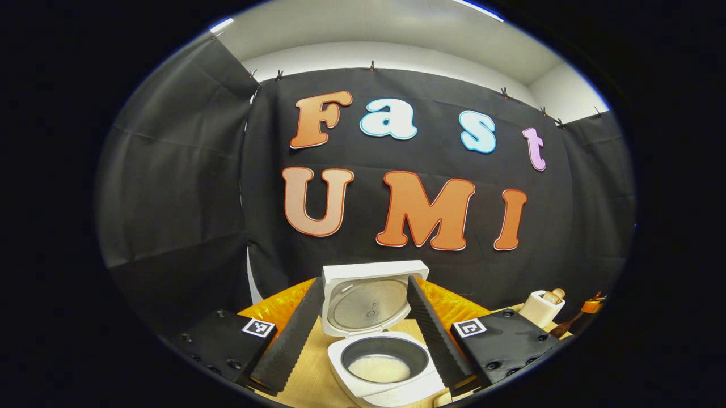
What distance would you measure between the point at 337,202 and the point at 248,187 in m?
0.449

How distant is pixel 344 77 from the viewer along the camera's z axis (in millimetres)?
684

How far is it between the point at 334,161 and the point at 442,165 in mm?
420

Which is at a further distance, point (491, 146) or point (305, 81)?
point (305, 81)

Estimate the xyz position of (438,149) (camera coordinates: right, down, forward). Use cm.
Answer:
(29.5, -25.3, 63.6)

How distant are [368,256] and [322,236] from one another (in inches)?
8.17

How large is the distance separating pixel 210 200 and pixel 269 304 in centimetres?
69.3

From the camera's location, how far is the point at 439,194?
63.1cm

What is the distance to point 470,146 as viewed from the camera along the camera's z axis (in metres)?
0.616

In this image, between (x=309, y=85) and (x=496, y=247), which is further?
(x=309, y=85)

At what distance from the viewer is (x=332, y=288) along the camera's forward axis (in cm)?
27.5

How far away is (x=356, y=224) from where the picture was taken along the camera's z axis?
0.680 metres

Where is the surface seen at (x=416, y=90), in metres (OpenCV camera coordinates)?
(0.245, -0.600, 0.642)

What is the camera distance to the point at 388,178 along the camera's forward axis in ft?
2.139

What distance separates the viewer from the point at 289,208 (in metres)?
0.733

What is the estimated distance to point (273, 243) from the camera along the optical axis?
0.770 m

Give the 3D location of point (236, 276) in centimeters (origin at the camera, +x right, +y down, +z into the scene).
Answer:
(-59.2, 37.7, 63.9)

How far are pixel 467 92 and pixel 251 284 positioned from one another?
1571 mm

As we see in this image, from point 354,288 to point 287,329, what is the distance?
0.803 ft

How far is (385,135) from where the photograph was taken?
0.662 metres
